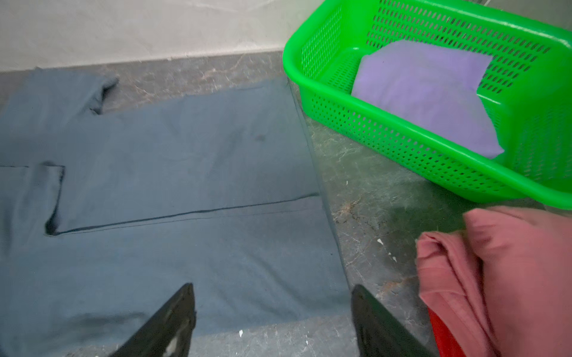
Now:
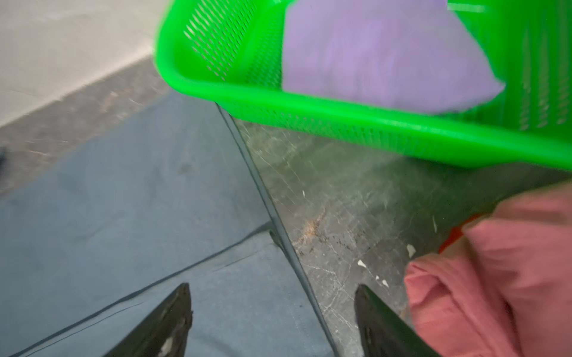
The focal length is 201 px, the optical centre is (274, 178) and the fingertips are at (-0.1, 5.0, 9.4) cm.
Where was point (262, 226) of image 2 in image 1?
[313, 194]
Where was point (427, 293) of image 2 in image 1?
[431, 253]
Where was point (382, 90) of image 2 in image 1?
[422, 124]
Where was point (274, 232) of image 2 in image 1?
[322, 199]
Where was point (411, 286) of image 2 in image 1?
[421, 246]
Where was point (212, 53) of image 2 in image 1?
[310, 64]
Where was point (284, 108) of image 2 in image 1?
[357, 108]
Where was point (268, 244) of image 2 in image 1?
[316, 206]
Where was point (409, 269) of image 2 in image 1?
[422, 236]
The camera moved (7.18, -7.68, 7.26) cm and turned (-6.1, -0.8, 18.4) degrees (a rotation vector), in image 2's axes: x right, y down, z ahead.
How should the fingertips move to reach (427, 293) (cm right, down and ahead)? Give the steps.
Match in image 1: (431, 253)
Lens distortion: small
Without the rotation = (431, 253) rotated by (6.1, 0.8, -18.4) degrees = (445, 178)
Shift in y = 178 - 293 = -115 px
Pixels from centre = 178 - 178 = 0 px
Depth = (focal length × move down - pixels from centre × move ahead) / shift = (201 × (-7.68) - 0 × 7.26) / (-115) = (-1543.68 - 0) / (-115) = -1543.68 / (-115) = 13.4 cm
Right of the camera ≈ 10.2 cm
Down from the camera ≈ 7.2 cm
From the fingertips = (right, down, depth) - fingertips = (10.2, 7.2, 13.4) - (-0.1, 5.0, 9.4) = (10.3, 2.2, 4.0) cm
Between the fingers? no
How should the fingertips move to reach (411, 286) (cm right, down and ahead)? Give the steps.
Match in image 1: (421, 246)
Lens distortion: small
Without the rotation = (421, 246) rotated by (6.1, 0.8, -18.4) degrees = (433, 175)
Shift in y = 175 - 286 = -111 px
Pixels from centre = 175 - 178 = -3 px
Depth = (focal length × move down - pixels from centre × move ahead) / shift = (201 × (-7.68) - (-3) × 7.26) / (-111) = (-1543.68 - (-21.78)) / (-111) = -1521.9 / (-111) = 13.7 cm
Right of the camera ≈ 9.4 cm
Down from the camera ≈ 6.9 cm
From the fingertips = (right, down, depth) - fingertips = (9.4, 6.9, 13.7) - (-0.1, 5.0, 9.4) = (9.5, 1.9, 4.3) cm
Between the fingers? no
